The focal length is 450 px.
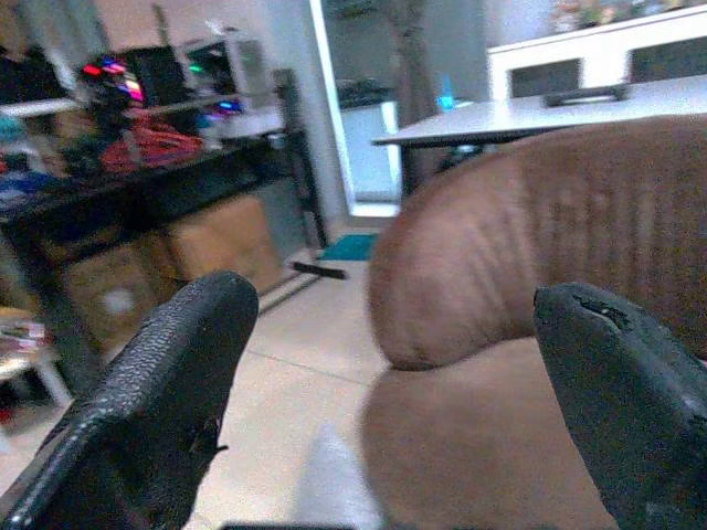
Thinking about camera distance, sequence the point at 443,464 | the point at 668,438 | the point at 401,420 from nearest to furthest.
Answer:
the point at 668,438, the point at 443,464, the point at 401,420

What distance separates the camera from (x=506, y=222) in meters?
0.789

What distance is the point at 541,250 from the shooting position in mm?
780

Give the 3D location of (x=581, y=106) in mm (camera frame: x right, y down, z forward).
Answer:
(528, -377, 1064)

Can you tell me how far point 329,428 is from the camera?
733mm

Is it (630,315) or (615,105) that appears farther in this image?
(615,105)

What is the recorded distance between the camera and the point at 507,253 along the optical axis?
78.8cm

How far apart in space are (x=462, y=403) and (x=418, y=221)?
1.006ft

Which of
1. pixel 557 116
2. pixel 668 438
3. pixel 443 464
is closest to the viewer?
pixel 668 438

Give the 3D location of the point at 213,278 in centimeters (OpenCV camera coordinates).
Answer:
(-3.1, 0.3, 9.7)

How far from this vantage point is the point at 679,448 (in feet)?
0.207

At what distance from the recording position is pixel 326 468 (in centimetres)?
65.1

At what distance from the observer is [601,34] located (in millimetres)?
1274

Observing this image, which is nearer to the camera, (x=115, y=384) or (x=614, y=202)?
(x=115, y=384)

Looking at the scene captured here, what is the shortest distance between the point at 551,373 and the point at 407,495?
1.769 feet

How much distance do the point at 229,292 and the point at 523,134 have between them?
0.967m

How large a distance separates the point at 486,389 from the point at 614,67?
1114mm

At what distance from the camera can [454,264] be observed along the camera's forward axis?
2.517ft

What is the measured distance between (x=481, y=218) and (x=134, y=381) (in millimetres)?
771

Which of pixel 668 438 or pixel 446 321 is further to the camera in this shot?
pixel 446 321

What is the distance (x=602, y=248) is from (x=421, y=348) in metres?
0.339

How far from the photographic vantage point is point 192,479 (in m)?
0.074

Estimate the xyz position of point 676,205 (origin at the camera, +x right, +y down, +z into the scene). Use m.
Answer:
(0.482, -0.090, 0.681)
